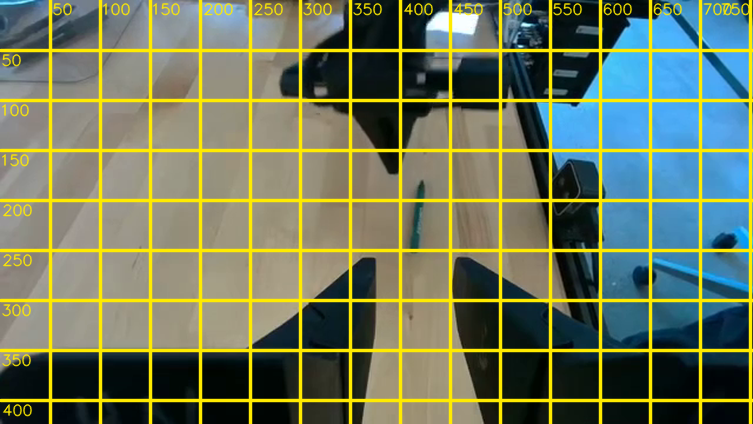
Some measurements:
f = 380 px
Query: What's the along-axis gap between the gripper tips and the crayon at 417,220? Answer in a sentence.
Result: Along where the gripper points, the separation between its tips and the crayon at 417,220 is 10.4 inches.
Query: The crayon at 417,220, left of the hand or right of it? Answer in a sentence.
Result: In the photo, the crayon at 417,220 is found to the right of the gripper.
